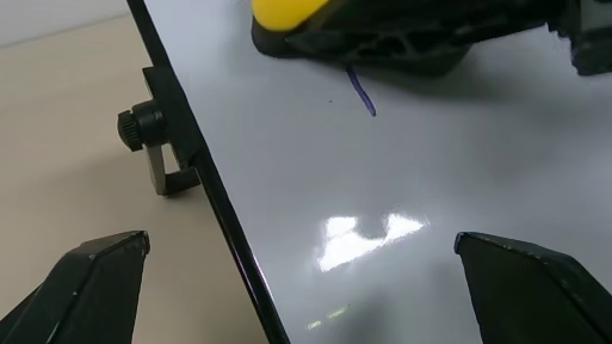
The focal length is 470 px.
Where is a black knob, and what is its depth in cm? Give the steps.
Location: (129, 130)
Endpoints: (122, 111), (136, 151)
Apparent size = √((136 - 122)² + (151 - 111)²) = 42 px
Real size ≈ 1.2 cm
Distance from the camera = focal length · real size / apparent size = 470 · 1.2 / 42 = 13.4 cm
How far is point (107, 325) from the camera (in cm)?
8.0
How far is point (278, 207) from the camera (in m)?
0.136
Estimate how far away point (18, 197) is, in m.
0.274
